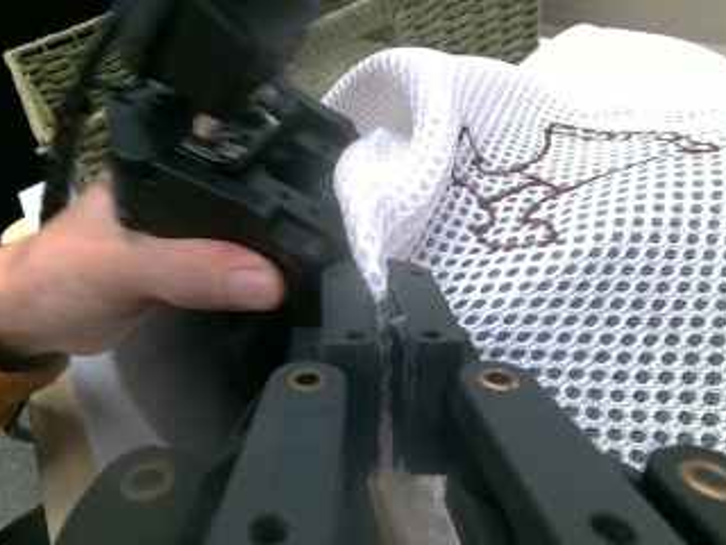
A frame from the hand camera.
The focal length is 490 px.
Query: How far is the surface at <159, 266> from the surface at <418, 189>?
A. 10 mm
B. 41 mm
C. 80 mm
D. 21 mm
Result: C
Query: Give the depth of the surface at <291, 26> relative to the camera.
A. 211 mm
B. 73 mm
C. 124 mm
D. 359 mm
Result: C
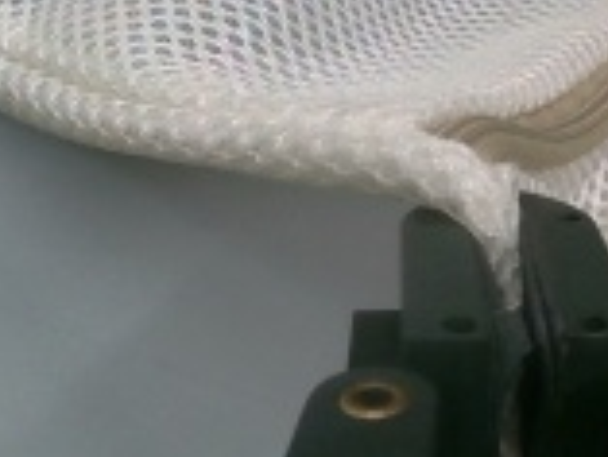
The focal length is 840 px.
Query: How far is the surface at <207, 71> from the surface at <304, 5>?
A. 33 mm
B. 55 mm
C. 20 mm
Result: A
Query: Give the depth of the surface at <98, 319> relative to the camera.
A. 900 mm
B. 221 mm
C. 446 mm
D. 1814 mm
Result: B
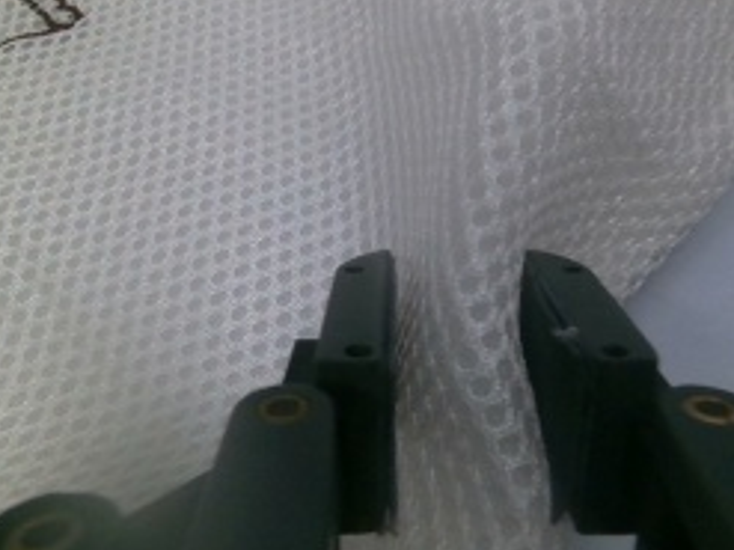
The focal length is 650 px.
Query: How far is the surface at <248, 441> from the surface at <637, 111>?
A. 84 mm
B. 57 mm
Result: A
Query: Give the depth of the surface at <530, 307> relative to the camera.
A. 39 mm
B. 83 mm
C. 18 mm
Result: B
